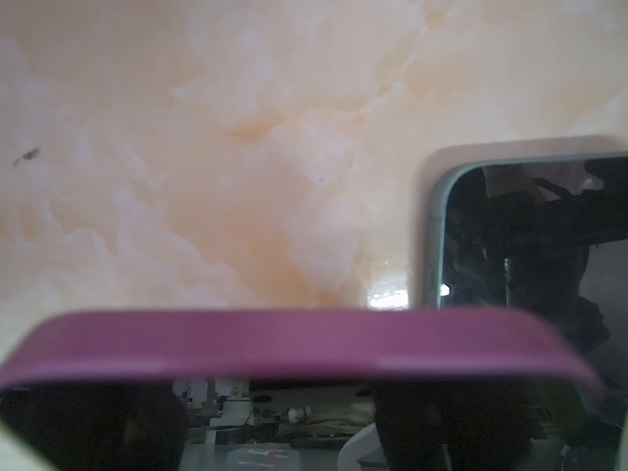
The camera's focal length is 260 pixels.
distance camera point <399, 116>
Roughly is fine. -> The distance from the camera to point <399, 116> is 9cm.
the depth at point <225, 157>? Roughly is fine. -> From where the picture was taken, point <225, 157> is about 8cm away.
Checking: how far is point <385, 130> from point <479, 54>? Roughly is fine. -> Measured point to point, point <385, 130> and point <479, 54> are 3cm apart.
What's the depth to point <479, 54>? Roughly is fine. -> The camera is separated from point <479, 54> by 9cm.
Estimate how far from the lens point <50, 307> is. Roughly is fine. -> The depth of point <50, 307> is 8cm.
